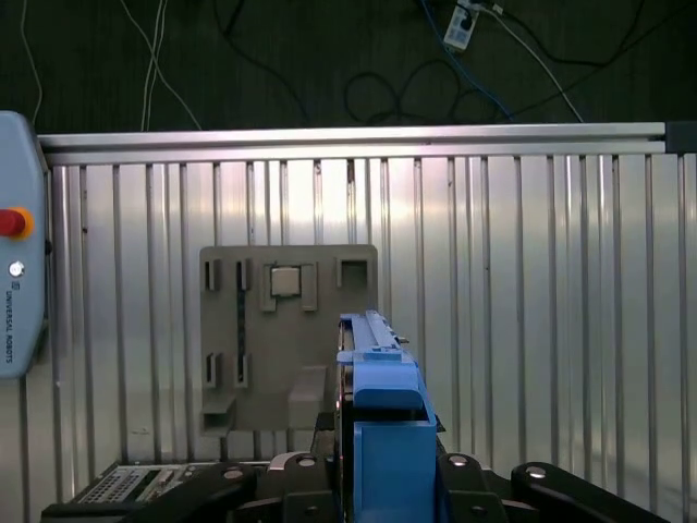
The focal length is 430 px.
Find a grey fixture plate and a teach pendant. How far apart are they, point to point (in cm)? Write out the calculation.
Grey fixture plate: pixel (289, 328), depth ≈ 50.6 cm
Teach pendant: pixel (16, 283), depth ≈ 47.2 cm
Offset in the image plane ≈ 30.2 cm
Depth offset = 50.6 − 47.2 = 3.4 cm
Total distance = √(offset in the image plane² + depth offset²) = √(30.2² + 3.4²) = 30.4 cm
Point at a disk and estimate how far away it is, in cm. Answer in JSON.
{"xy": [380, 398], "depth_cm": 11.8}
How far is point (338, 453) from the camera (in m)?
0.125
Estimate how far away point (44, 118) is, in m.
1.362
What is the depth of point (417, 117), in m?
1.349
